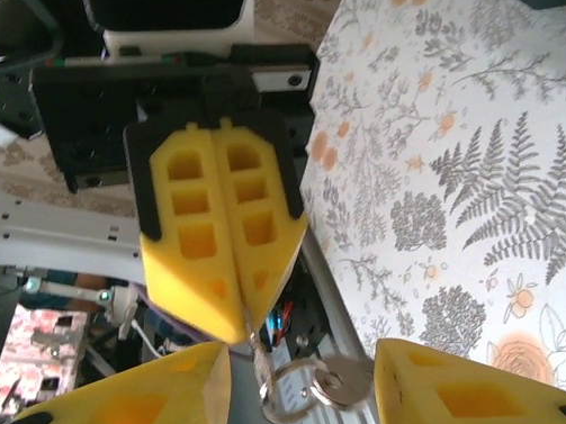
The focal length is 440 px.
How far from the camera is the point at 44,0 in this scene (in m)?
0.197

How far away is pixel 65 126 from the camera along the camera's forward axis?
147mm

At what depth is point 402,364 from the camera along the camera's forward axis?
0.254ft

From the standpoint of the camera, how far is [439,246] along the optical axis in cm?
33.3

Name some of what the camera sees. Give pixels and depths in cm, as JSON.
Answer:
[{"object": "table", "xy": [518, 205], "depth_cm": 27.8}]

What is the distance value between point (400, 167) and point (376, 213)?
49 mm

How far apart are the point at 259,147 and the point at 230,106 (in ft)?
0.057

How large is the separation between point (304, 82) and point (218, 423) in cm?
13.1

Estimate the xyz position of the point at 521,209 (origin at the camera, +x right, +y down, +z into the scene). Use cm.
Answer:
(15.2, -0.1, 27.5)

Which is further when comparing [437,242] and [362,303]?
[362,303]

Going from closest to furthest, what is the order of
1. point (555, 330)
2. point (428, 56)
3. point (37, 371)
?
point (555, 330) < point (428, 56) < point (37, 371)

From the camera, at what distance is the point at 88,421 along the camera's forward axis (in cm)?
6.5

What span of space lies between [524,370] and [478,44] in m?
0.242

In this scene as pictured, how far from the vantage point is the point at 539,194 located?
0.265m

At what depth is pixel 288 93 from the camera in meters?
0.178

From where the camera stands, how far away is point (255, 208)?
0.134m

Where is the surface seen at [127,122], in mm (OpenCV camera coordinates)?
(-54, -31, 153)

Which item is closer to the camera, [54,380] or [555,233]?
[555,233]
